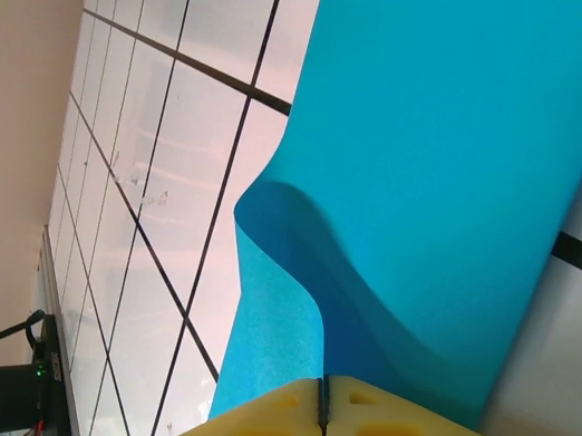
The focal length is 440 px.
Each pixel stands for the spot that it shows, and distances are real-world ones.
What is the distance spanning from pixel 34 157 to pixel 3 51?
136mm

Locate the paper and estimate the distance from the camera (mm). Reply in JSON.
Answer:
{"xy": [461, 158], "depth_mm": 83}

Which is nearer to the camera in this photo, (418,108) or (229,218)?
(418,108)

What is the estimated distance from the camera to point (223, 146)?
182 millimetres

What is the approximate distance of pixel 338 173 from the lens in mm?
115

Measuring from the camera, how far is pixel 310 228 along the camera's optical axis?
12.0 centimetres

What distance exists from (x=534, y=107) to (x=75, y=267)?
0.450m

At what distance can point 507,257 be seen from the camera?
74 mm

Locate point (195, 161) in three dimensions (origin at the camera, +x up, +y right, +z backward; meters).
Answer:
(0.026, -0.043, -0.204)

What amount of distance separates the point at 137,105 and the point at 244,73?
6.07 inches

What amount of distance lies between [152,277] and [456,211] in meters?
0.192

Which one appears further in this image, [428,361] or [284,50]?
[284,50]

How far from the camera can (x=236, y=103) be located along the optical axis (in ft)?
0.574

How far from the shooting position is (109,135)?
36.3cm

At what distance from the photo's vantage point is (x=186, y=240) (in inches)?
8.01

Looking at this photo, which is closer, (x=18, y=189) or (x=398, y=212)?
(x=398, y=212)

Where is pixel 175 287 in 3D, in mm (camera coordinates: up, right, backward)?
(-33, -54, -210)

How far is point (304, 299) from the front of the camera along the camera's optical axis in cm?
10.8
